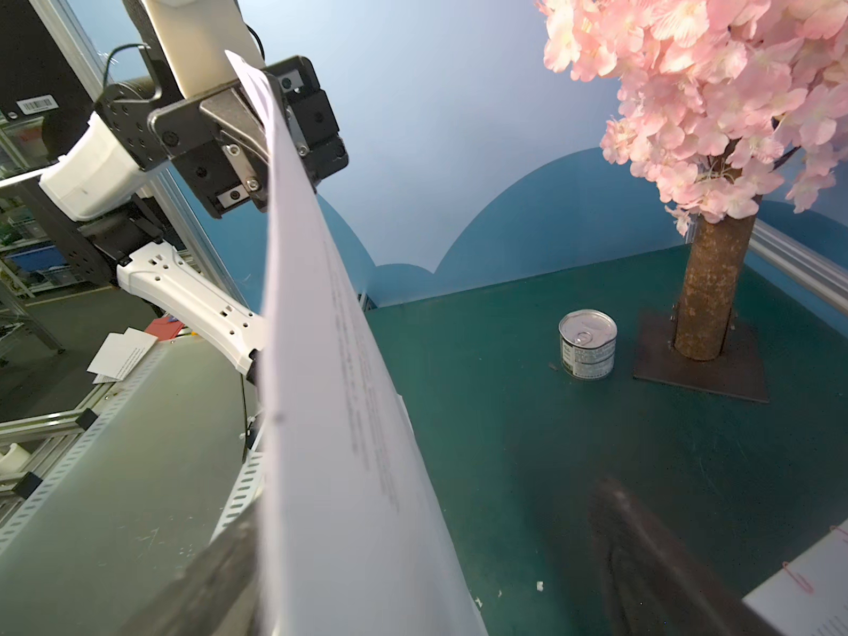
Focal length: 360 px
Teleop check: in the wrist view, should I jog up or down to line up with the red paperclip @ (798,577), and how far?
down by 10.2 in
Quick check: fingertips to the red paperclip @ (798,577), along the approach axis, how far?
approximately 4.8 in
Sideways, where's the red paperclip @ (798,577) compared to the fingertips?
right by 12.6 in
